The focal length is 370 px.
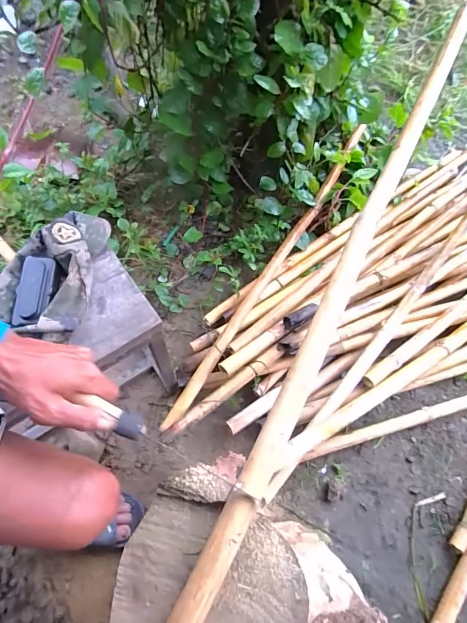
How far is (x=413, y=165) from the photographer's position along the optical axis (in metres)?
1.234

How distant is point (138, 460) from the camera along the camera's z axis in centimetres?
81.3

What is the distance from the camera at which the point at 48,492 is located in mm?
362

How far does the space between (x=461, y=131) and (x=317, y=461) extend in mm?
1244

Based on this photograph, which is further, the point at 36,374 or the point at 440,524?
the point at 440,524

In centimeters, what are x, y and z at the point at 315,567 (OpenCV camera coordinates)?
(10.6, 33.6, 48.2)

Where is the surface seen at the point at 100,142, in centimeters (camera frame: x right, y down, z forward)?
(-47.2, -59.3, 128.9)

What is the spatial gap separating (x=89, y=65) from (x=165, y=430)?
0.758m

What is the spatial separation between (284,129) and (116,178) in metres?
0.589

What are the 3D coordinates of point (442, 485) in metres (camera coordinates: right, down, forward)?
(0.460, 0.387, 0.836)

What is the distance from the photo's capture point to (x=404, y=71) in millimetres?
1377

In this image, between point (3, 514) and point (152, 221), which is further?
point (152, 221)

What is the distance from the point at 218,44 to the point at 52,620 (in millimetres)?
1176

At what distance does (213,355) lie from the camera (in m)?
0.829

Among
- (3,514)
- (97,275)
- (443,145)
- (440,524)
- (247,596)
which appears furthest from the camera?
(443,145)

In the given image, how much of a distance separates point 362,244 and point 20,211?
0.970m

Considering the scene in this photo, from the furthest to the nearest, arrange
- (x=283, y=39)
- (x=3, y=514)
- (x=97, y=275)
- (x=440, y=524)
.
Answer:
1. (x=440, y=524)
2. (x=283, y=39)
3. (x=97, y=275)
4. (x=3, y=514)

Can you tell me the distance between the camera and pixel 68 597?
0.704 m

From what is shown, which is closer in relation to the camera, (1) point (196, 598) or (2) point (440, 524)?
(1) point (196, 598)

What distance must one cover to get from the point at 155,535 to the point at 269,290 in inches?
25.60

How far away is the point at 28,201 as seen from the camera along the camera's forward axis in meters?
1.012

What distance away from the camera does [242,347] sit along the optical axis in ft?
2.751

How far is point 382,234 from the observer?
106.4 centimetres
